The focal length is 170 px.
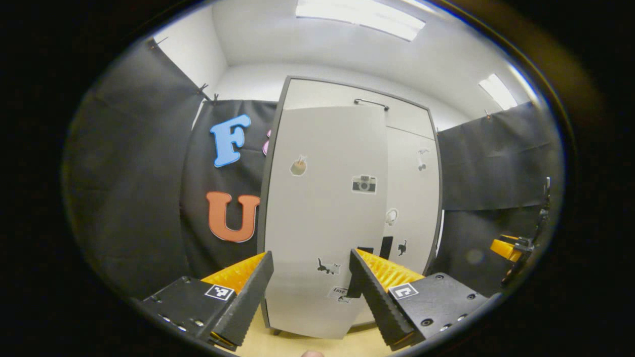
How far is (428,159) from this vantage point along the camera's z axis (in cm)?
42.6

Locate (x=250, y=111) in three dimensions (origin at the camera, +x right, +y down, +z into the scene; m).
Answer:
(-0.441, -0.504, 0.922)

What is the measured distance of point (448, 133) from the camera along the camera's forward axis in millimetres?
985

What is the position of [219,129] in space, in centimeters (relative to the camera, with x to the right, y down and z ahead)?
(-61.1, -34.7, 83.3)

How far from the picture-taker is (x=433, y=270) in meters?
0.78

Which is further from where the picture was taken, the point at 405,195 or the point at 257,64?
the point at 257,64

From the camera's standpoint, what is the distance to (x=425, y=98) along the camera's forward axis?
1387 millimetres

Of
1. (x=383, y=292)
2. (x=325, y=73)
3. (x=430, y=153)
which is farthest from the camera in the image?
(x=325, y=73)

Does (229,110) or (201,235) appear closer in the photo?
(201,235)

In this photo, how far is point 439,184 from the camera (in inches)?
16.18

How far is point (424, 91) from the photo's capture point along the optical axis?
4.567 ft

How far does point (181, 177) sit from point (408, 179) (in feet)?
3.51

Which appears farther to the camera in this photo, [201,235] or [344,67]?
[344,67]

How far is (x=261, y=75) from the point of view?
3.953 feet

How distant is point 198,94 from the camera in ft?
2.32

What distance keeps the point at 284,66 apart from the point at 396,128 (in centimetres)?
163.6

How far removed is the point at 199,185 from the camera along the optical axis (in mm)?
731

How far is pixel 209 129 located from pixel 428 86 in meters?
2.28

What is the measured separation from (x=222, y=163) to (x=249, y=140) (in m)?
0.22

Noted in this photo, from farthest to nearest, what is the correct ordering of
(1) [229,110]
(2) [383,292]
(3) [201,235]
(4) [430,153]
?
(1) [229,110] > (3) [201,235] > (4) [430,153] > (2) [383,292]

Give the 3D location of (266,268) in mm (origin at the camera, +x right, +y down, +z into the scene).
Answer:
(-43, 87, 113)

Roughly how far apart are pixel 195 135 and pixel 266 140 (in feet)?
1.60

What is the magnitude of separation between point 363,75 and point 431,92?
894 millimetres
